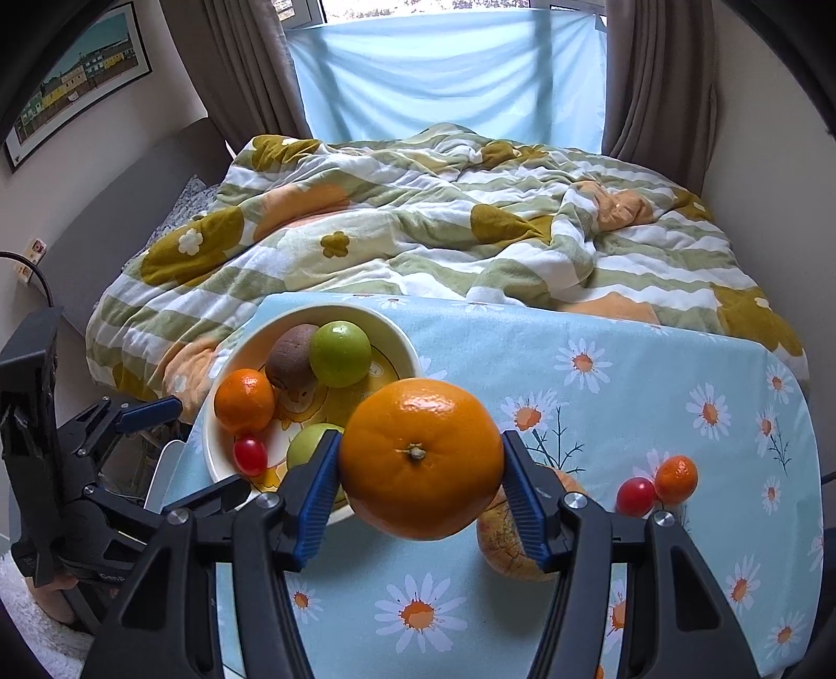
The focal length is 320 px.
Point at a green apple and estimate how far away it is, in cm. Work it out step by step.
Location: (340, 350)
Opposite edges: (340, 320), (340, 387)
Size in the image = 387 − 320 = 67 px
Actual size ≈ 5.2 cm
Depth = focal length × actual size / size in the image = 320 × 5.2 / 67 = 24.8 cm
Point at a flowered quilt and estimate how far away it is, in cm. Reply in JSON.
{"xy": [451, 213], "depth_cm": 63.3}
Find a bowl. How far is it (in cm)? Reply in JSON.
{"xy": [393, 352], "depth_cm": 26.5}
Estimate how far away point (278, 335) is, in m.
0.291
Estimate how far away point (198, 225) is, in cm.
66.0
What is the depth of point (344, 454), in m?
0.097
